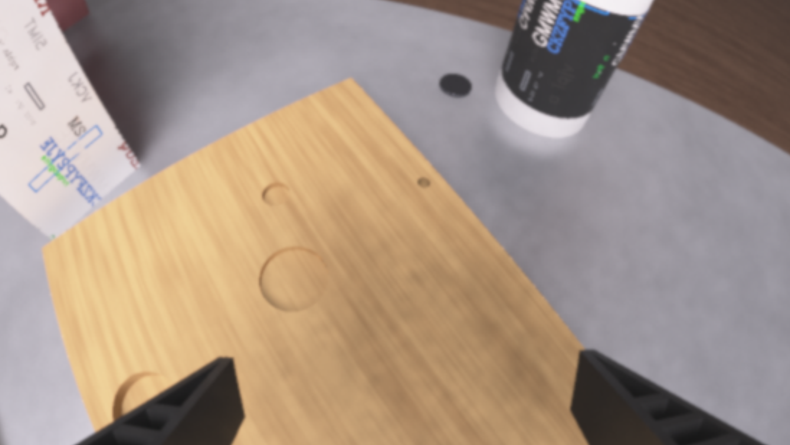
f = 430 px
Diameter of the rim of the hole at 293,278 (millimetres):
26
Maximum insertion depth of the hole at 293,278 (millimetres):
3
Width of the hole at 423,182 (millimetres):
5
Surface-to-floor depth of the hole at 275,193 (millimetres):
4
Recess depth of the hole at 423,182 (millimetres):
5
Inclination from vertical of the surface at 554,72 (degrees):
0
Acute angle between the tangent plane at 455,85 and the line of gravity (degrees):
89
